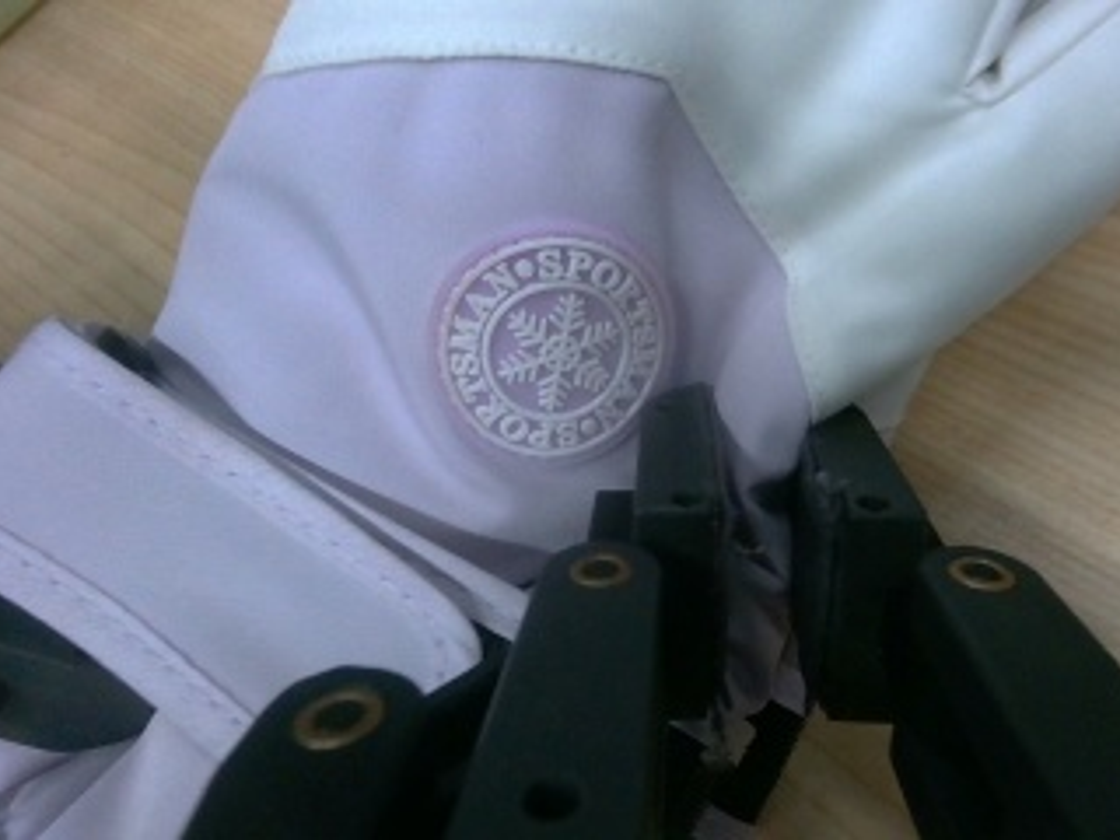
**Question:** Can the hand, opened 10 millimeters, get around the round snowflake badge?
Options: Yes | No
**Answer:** No

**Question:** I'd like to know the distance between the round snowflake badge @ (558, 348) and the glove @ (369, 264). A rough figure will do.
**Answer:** 24 millimeters

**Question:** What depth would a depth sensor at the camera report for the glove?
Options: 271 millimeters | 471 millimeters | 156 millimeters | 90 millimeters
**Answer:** 90 millimeters

